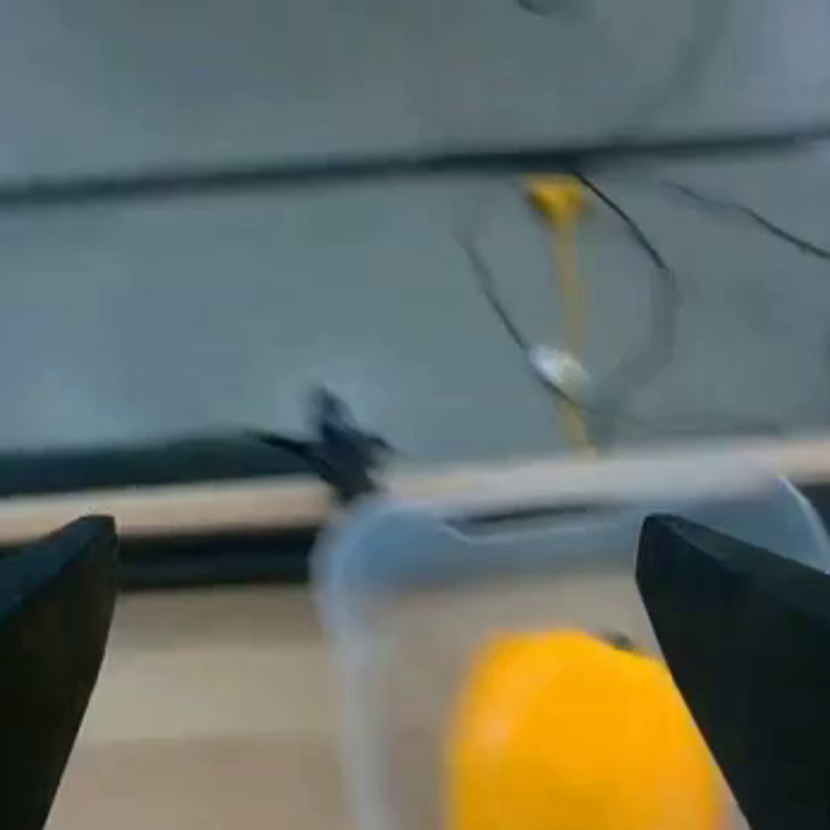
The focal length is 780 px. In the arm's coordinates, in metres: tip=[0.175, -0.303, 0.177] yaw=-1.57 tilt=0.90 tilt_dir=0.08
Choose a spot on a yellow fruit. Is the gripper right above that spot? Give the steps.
Yellow fruit: at (580, 766)
Where the gripper would land: (408, 755)
Gap right in the image ≈ 0.045 m
Gap up in the image ≈ -0.013 m
Image right, in the arm's axes = (cos(yaw), sin(yaw)) = (cos(-1.57), sin(-1.57)) = (0.001, -1.000)
Image up, in the arm's axes = (-sin(yaw), cos(yaw)) = (1.000, 0.001)
Move = gap right × image right + gap up × image up = 0.045 × (0.001, -1.000) + (-0.013) × (1.000, 0.001) = (-0.013, -0.045) m
Target = tip + move = (0.175, -0.303) + (-0.013, -0.045) = (0.162, -0.348) m
Distance to move = √((-0.013)² + (-0.045)²) = 0.047 m
Lined up (within 0.02 m)? 0.047 ≥ 0.02, so no
